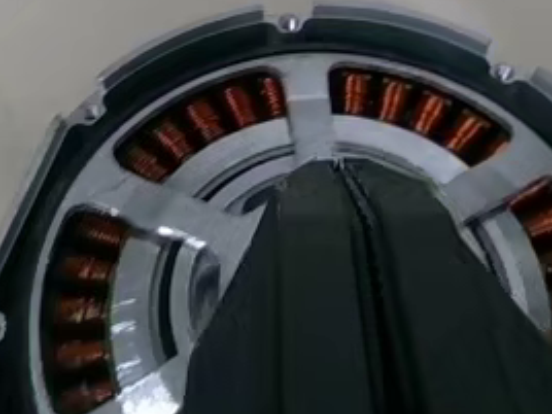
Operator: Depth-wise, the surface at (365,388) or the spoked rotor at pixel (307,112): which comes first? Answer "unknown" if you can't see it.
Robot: Closer: the surface at (365,388)
